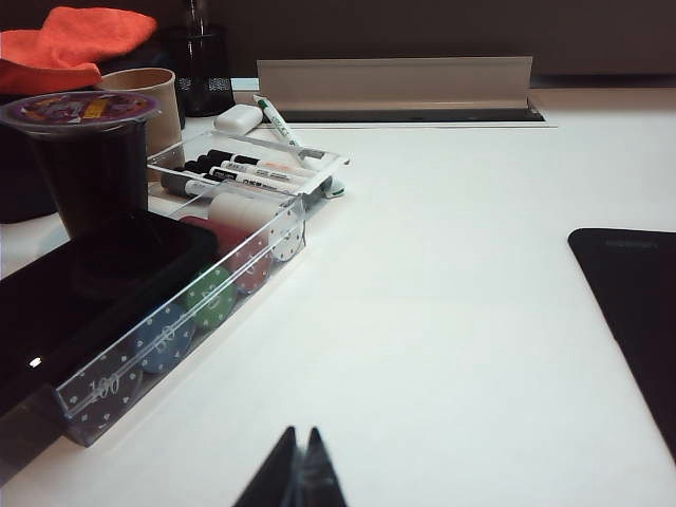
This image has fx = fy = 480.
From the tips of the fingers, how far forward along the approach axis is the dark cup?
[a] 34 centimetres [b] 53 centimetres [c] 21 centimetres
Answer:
c
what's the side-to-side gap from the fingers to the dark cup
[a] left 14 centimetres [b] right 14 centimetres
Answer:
a
